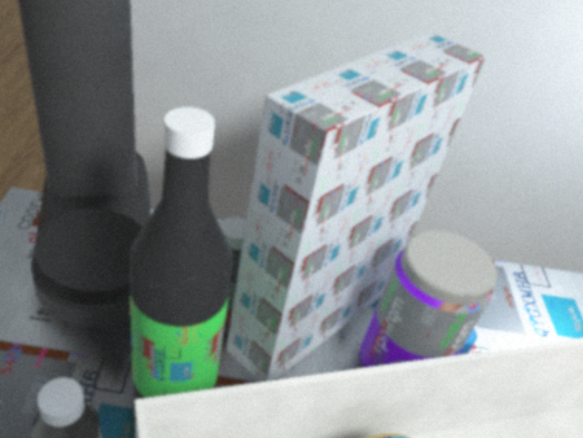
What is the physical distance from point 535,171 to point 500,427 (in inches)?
16.70

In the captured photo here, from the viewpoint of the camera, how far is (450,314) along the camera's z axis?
0.499 meters

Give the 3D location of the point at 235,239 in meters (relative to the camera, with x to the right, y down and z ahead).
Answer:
(-0.051, 0.019, 0.524)

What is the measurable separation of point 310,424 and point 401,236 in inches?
8.76

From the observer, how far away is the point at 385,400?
1.596 feet

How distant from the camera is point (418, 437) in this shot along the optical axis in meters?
0.549

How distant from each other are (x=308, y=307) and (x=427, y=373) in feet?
0.377

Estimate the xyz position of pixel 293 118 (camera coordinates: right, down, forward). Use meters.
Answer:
(0.001, -0.067, 0.392)

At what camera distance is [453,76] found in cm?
47.8

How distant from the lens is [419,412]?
0.520 m

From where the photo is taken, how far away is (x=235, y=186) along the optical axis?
90.3 centimetres

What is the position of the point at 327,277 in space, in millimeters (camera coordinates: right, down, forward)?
(31, 53, 520)

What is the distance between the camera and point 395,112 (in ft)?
1.423

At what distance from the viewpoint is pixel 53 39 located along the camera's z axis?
0.405m

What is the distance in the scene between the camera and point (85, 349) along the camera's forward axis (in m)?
0.555
